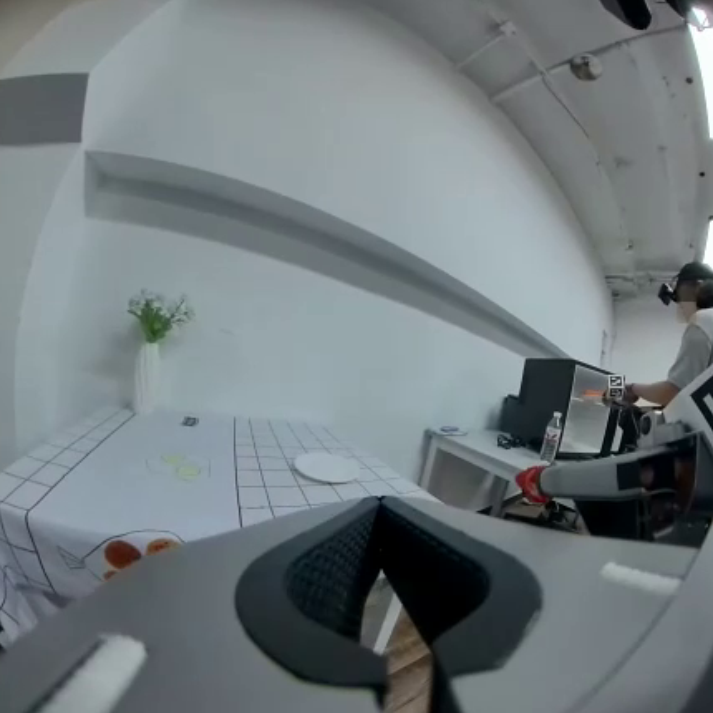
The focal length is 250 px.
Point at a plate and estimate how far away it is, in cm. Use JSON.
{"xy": [327, 470], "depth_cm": 53.2}
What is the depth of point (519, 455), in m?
0.973
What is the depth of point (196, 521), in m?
0.260
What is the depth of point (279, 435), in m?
0.697
